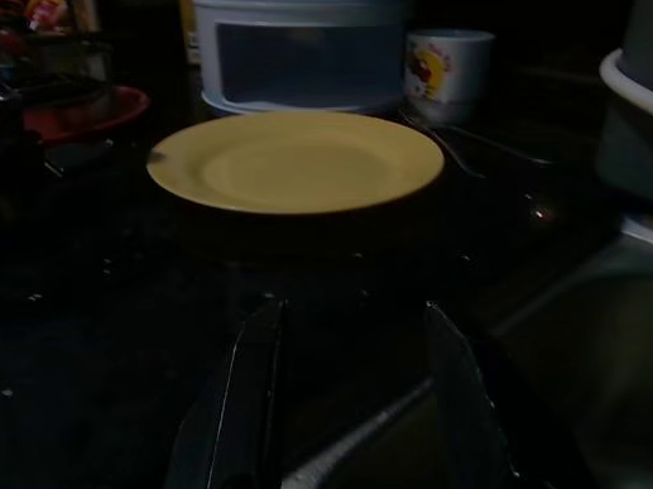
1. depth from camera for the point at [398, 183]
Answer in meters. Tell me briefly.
Roughly 0.344 m from the viewpoint.
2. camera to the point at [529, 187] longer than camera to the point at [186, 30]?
no
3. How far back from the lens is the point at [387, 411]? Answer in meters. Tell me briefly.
I'd estimate 0.226 m.
